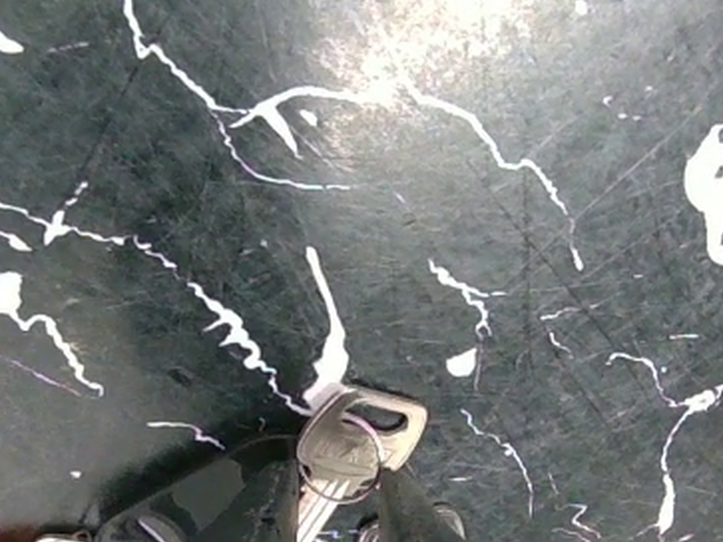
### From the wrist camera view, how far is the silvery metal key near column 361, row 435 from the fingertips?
About 0.4 in from the silvery metal key near column 361, row 435.

